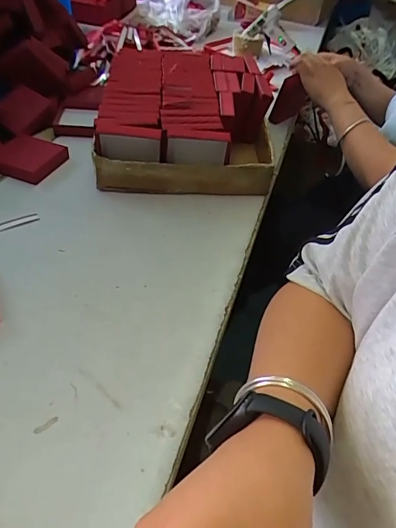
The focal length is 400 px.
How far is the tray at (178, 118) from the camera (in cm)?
68.2
